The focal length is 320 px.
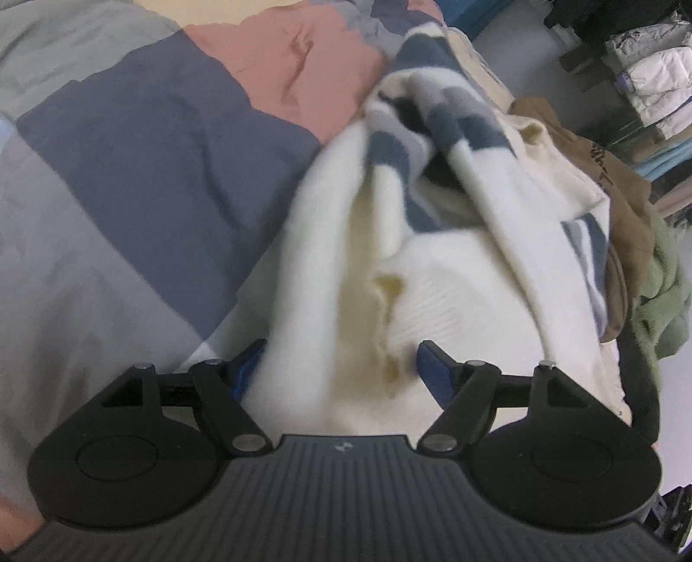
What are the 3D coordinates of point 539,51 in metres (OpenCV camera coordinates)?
(1.324, -1.525, 1.539)

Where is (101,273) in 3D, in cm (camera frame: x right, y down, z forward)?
(-11.4, 0.1, 11.9)

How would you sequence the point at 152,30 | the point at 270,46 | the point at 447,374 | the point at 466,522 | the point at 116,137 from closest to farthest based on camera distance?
the point at 466,522, the point at 447,374, the point at 116,137, the point at 152,30, the point at 270,46

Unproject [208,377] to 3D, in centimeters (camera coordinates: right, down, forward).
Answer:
(-4.1, 3.1, 8.7)

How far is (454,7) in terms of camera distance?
3.263 ft

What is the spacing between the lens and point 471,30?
5.314ft

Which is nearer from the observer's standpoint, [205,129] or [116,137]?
[116,137]

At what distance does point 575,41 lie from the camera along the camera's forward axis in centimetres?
131.7

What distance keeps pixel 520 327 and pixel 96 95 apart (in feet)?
1.174

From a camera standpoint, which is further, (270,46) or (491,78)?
(491,78)

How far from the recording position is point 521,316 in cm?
23.8

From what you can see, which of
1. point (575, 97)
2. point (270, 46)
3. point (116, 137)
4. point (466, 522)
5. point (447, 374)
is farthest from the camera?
point (575, 97)

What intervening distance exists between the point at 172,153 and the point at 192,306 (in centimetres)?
9.5

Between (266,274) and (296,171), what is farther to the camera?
(296,171)

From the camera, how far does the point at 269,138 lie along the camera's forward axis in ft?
0.692

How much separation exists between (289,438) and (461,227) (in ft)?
0.774

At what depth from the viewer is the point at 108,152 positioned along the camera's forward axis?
13.7 cm

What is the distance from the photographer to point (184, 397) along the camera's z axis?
0.086 m

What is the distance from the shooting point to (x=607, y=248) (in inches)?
17.56

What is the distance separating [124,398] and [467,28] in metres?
2.423

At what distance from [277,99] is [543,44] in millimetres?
2360

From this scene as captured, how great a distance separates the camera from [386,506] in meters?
0.043

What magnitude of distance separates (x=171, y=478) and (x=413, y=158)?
0.247m
